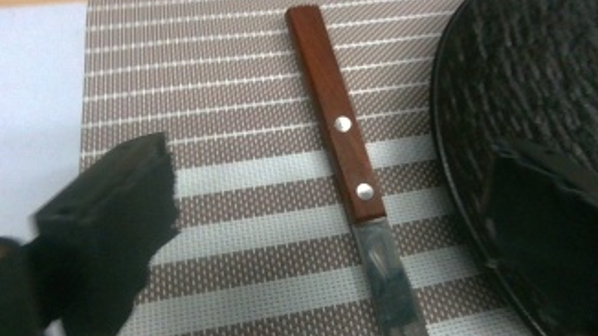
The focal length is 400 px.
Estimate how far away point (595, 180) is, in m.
0.07
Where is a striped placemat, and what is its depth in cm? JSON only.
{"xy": [255, 294], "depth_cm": 13.1}
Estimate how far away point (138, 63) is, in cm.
17.3
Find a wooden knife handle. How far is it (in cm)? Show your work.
Position in the image: (343, 142)
Edge pixels: (320, 118), (350, 108)
Size in the image = sqrt((350 - 320)^2 + (118 - 108)^2) = 32 px
Real size ≈ 1.2 cm
Distance = focal length * real size / size in the image = 400 * 1.2 / 32 = 15.0 cm
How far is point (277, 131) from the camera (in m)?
0.16
